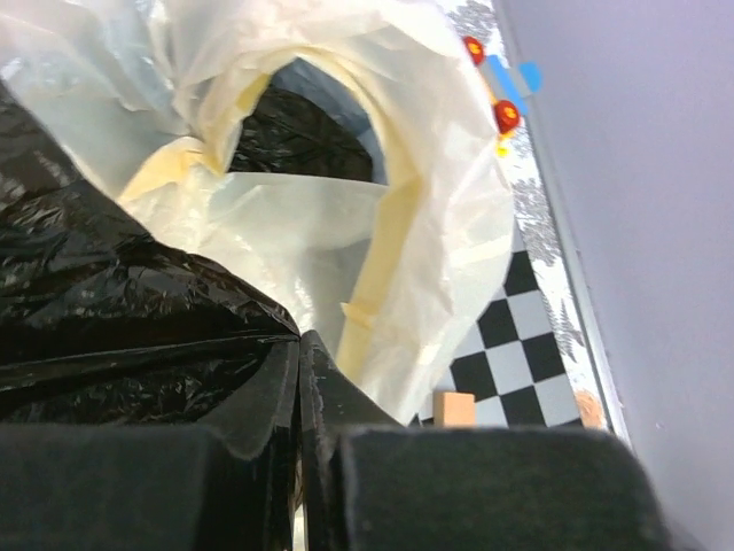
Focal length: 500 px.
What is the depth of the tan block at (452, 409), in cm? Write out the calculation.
Actual span: about 3.1 cm
Edges: (432, 409), (475, 409)
Apparent span = 475 - 432 = 43 px
Depth = focal length * actual span / apparent span = 500 * 3.1 / 43 = 36.0 cm
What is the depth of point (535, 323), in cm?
40.6
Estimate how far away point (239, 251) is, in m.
0.374
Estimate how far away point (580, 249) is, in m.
0.537
